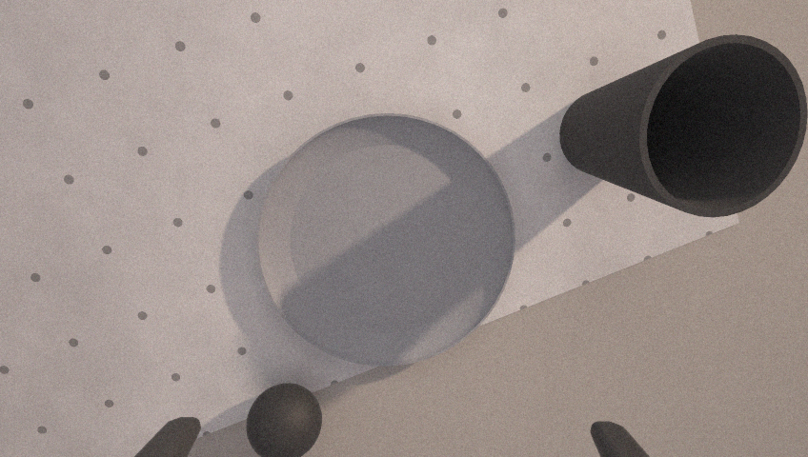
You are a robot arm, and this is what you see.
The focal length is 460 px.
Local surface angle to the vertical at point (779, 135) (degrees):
6
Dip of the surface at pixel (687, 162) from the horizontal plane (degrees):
84
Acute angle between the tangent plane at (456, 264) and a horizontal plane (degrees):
0
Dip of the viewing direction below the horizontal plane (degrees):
78
